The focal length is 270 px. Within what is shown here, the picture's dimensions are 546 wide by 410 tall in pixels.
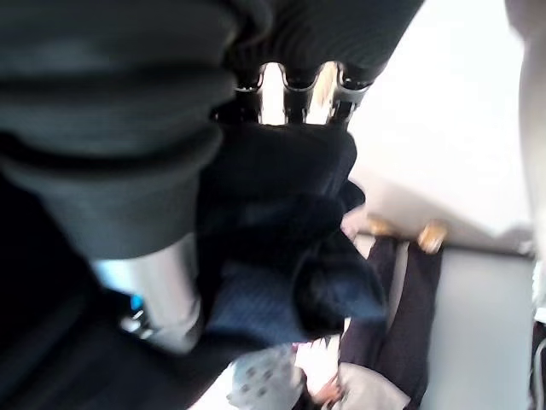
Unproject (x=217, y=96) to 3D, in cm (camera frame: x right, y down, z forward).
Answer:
(-0.9, -2.7, 6.0)

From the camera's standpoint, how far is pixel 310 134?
116 millimetres

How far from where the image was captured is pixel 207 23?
48 millimetres

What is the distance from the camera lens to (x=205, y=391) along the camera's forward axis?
0.10m

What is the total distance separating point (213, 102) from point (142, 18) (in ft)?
0.07

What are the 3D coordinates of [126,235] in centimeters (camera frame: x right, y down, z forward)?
(-3.3, 0.4, 6.6)

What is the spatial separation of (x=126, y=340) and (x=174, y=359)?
18 mm

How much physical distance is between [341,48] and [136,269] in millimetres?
88

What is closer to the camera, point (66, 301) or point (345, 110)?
point (66, 301)

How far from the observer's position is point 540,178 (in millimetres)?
193

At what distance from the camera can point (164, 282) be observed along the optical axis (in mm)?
78

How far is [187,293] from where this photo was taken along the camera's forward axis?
3.29 inches

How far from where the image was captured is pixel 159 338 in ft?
0.28

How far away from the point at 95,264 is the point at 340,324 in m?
0.08

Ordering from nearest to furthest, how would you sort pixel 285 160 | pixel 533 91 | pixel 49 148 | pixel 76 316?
pixel 49 148, pixel 76 316, pixel 285 160, pixel 533 91

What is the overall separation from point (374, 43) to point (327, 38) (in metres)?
0.02

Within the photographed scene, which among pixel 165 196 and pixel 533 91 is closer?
pixel 165 196

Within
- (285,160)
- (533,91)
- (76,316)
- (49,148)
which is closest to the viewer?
(49,148)

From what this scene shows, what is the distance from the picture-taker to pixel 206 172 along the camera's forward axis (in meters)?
0.10

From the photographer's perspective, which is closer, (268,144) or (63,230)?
(63,230)

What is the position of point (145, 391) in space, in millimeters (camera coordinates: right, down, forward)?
(-35, 53, 82)

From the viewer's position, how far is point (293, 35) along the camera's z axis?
76 millimetres

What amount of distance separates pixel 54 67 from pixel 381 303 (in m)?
0.11
